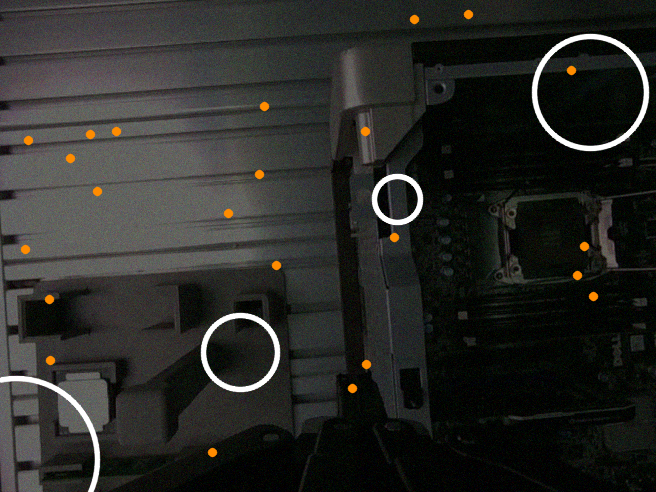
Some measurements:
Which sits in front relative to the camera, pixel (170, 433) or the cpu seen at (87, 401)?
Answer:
pixel (170, 433)
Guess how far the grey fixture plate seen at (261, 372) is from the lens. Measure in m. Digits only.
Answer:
0.363
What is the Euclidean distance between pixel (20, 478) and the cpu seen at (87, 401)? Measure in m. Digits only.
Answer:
0.104
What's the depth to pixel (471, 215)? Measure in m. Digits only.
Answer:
0.350
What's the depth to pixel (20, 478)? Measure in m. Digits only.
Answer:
0.365
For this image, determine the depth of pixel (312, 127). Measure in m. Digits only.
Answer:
0.373
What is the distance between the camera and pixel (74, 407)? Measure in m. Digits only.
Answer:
0.345
